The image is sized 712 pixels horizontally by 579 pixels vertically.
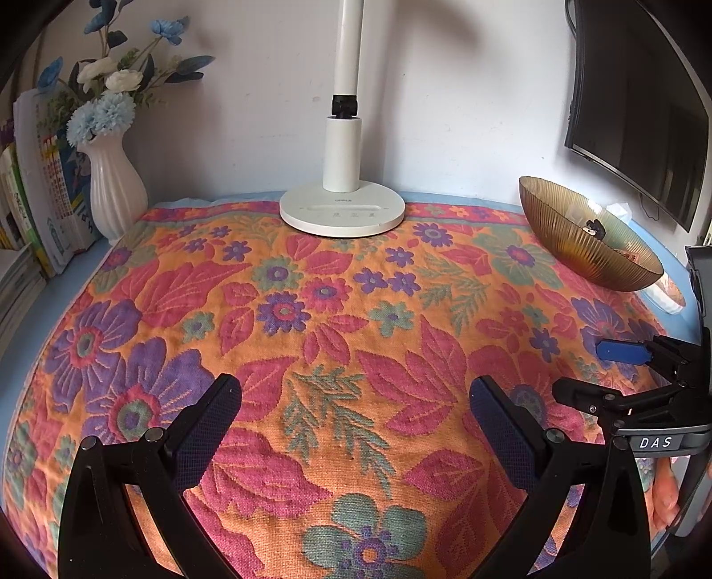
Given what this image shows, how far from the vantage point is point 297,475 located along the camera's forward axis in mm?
113

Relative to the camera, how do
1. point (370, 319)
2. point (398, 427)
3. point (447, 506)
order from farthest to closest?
point (370, 319) → point (398, 427) → point (447, 506)

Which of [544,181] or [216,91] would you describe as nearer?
[216,91]

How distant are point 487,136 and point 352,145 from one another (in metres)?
0.26

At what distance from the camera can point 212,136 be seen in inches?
13.20

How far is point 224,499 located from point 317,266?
0.20 m

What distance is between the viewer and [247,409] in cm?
13.8

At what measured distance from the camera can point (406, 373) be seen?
16.3 centimetres

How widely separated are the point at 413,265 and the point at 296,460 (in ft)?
0.63

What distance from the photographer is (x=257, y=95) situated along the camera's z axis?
0.31m

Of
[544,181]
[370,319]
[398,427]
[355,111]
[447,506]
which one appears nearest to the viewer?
[447,506]

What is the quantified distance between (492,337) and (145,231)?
1.333 feet

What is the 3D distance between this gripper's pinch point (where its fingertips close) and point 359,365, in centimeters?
3.7

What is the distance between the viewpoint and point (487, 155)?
39.5 cm

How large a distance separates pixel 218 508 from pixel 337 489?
0.06 m

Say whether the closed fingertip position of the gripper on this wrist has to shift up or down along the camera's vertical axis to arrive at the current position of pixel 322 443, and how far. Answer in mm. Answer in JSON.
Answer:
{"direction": "down", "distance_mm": 41}

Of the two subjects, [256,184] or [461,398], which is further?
[256,184]

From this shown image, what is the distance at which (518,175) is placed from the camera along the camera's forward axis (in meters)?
0.42

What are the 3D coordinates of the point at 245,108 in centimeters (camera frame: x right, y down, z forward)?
(-16.1, -28.6, 31.7)

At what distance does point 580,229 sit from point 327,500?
0.32 metres

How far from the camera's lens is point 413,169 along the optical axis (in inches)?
16.27

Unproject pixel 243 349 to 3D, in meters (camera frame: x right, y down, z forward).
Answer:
(-0.072, 0.034, 0.169)

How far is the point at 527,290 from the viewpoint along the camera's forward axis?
23.6 cm

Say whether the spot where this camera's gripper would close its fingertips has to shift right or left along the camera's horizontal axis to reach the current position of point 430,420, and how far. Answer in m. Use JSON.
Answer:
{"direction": "right", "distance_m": 0.044}

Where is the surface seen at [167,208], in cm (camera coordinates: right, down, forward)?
(-27.3, -13.1, 31.9)

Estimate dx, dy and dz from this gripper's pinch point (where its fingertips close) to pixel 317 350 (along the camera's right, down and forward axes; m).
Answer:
(-0.022, -0.001, 0.044)

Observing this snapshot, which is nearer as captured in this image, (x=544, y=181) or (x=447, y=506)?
(x=447, y=506)
